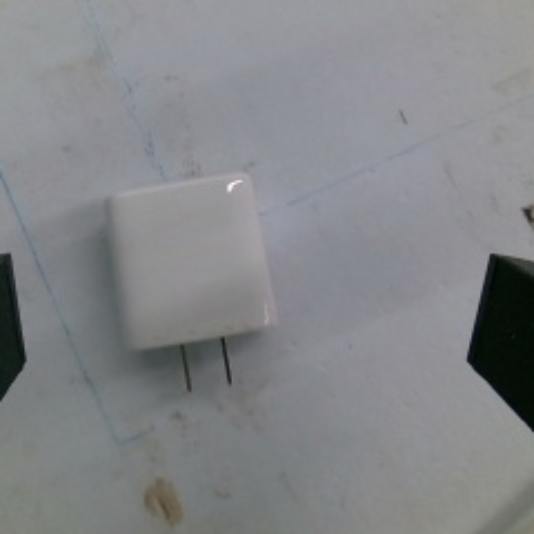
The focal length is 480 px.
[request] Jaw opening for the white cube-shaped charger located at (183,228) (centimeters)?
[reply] ~4.5 centimeters
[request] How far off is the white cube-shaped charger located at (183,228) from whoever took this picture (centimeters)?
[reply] ~14.8 centimeters
